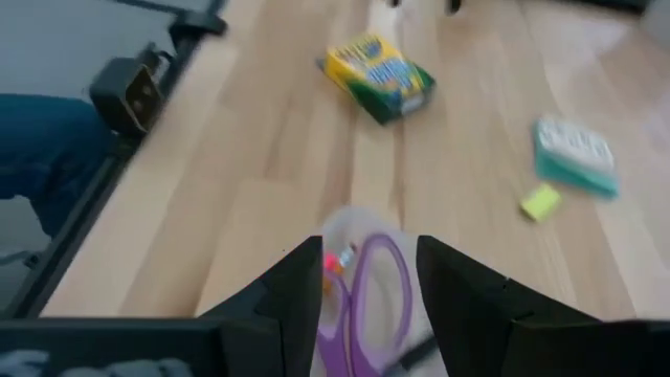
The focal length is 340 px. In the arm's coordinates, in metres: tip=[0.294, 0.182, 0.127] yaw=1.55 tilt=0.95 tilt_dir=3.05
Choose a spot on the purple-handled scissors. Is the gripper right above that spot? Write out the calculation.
Purple-handled scissors: at (371, 360)
Where the gripper would land: (335, 326)
Offset right in the picture ≈ 0.021 m
Offset up in the picture ≈ -0.018 m
Picture right, in the arm's axes = (cos(yaw), sin(yaw)) = (cos(1.55), sin(1.55)) = (0.021, 1.000)
Picture up, in the arm's axes = (-sin(yaw), cos(yaw)) = (-1.000, 0.021)
Move = offset right × picture right + offset up × picture up = 0.021 × (0.021, 1.000) + (-0.018) × (-1.000, 0.021) = (0.018, 0.021) m
New position = tip + move = (0.294, 0.182) + (0.018, 0.021) = (0.312, 0.203) m
Distance to move = √(0.018² + 0.021²) = 0.028 m
Lined up (within 0.02 m)? 0.028 ≥ 0.02, so no
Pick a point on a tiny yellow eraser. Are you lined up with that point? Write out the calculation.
Tiny yellow eraser: at (538, 205)
Where the gripper would land: (335, 326)
Offset right in the picture ≈ 0.185 m
Offset up in the picture ≈ 0.112 m
Picture right, in the arm's axes = (cos(yaw), sin(yaw)) = (cos(1.55), sin(1.55)) = (0.021, 1.000)
Picture up, in the arm's axes = (-sin(yaw), cos(yaw)) = (-1.000, 0.021)
Move = offset right × picture right + offset up × picture up = 0.185 × (0.021, 1.000) + 0.112 × (-1.000, 0.021) = (-0.108, 0.187) m
New position = tip + move = (0.294, 0.182) + (-0.108, 0.187) = (0.186, 0.369) m
Distance to move = √((-0.108)² + 0.187²) = 0.216 m
Lined up (within 0.02 m)? 0.216 ≥ 0.02, so no
